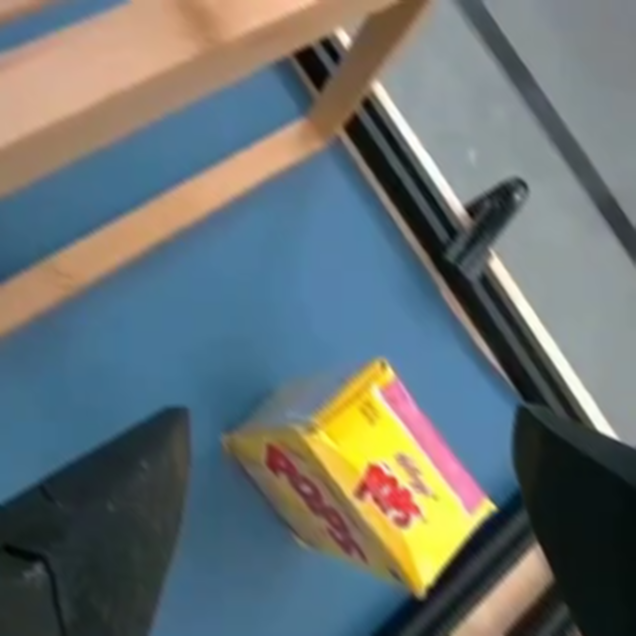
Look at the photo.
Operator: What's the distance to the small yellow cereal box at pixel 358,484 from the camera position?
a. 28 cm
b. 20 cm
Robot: b
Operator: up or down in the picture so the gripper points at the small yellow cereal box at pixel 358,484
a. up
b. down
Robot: b
